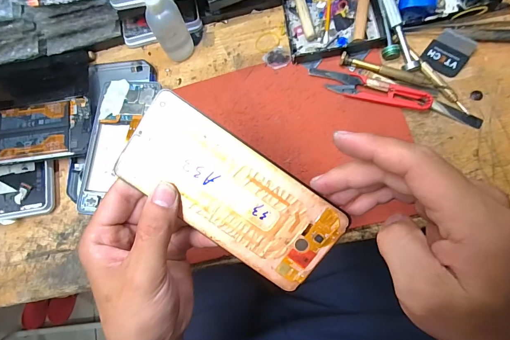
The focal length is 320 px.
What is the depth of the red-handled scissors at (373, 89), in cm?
32.6
